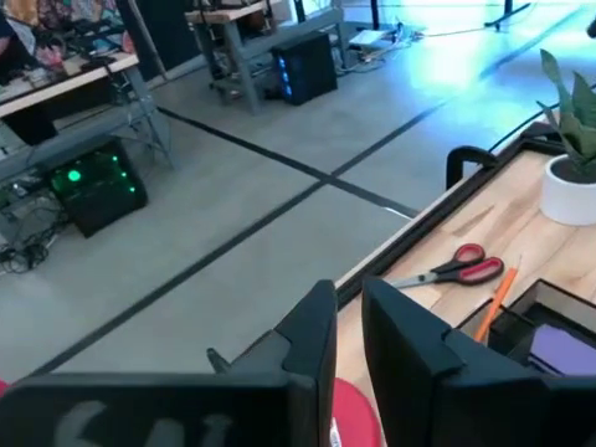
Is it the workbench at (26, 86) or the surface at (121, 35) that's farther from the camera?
From the camera's viewpoint, the farther of the workbench at (26, 86) and the surface at (121, 35) is the surface at (121, 35).

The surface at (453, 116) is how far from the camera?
The surface at (453, 116) is at a depth of 2.80 m.

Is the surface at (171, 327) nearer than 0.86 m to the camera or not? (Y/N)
N

